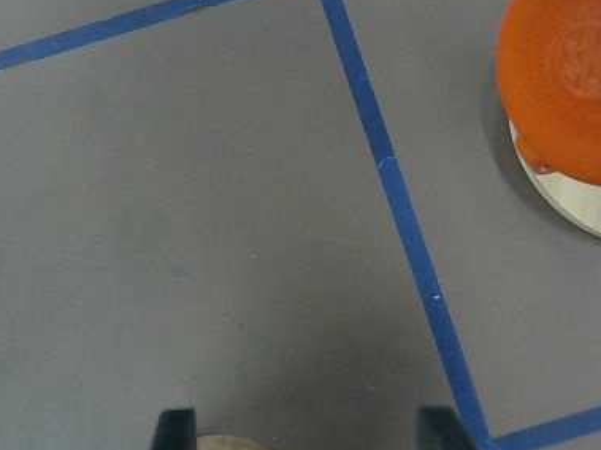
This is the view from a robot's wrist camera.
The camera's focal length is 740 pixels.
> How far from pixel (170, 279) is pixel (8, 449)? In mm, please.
about 106 mm
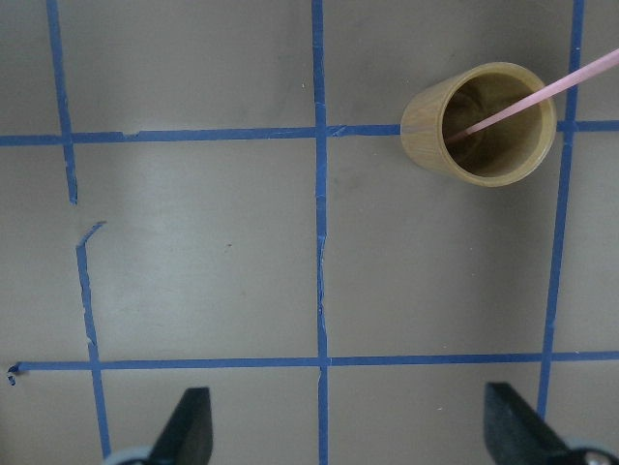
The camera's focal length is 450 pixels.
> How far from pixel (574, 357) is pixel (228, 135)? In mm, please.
about 429 mm
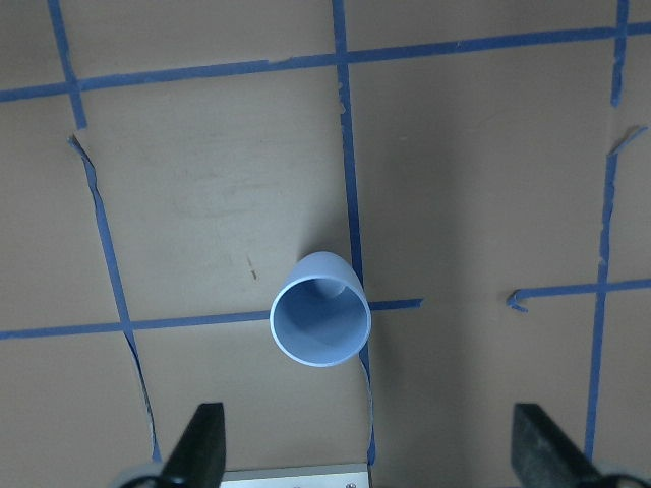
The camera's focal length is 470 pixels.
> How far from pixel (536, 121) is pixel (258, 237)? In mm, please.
about 277 mm
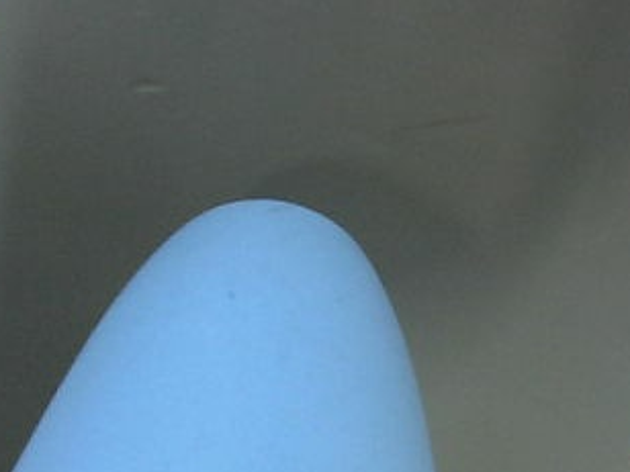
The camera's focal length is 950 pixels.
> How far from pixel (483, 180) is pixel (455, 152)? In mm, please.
about 12 mm
